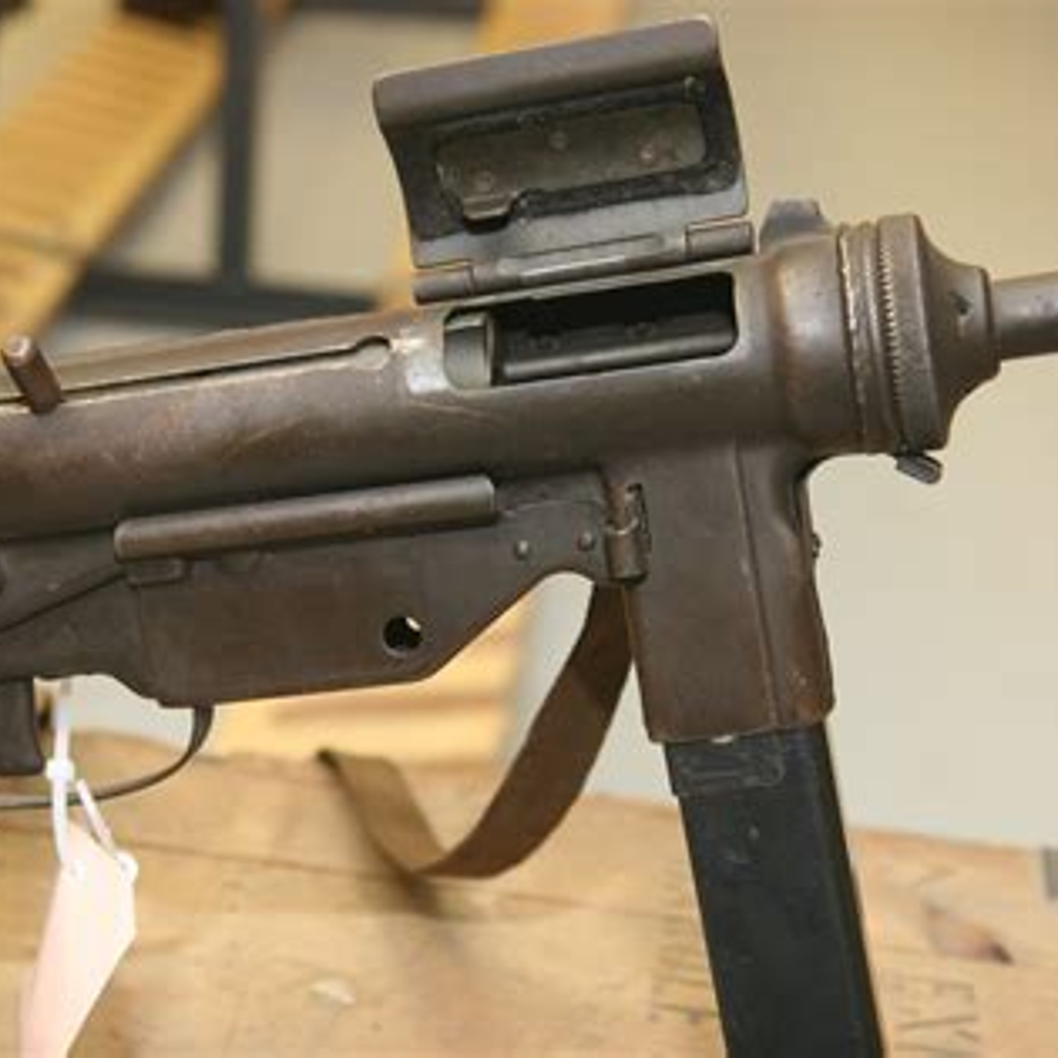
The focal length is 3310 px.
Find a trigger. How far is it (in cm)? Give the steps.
Pixel: (5, 733)
Endpoints: (1, 774), (8, 683)
Size in the image = sqrt((8 - 1)^2 + (774 - 683)^2) = 91 px
Physical size ≈ 2.2 cm
Distance = focal length * physical size / size in the image = 3310 * 2.2 / 91 = 80.0 cm
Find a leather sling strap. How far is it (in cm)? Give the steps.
Pixel: (525, 777)
Endpoints: (387, 858), (629, 663)
Size in the image = sqrt((629 - 387)^2 + (858 - 663)^2) = 311 px
Physical size ≈ 8.0 cm
Distance = focal length * physical size / size in the image = 3310 * 8.0 / 311 = 85.1 cm
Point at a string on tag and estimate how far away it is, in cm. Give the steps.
Pixel: (85, 797)
Endpoints: (62, 683), (129, 878)
Size in the image = sqrt((129 - 62)^2 + (878 - 683)^2) = 206 px
Physical size ≈ 5.1 cm
Distance = focal length * physical size / size in the image = 3310 * 5.1 / 206 = 81.9 cm
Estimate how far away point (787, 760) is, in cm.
74.8
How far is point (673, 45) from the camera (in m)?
0.706
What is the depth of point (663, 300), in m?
0.731
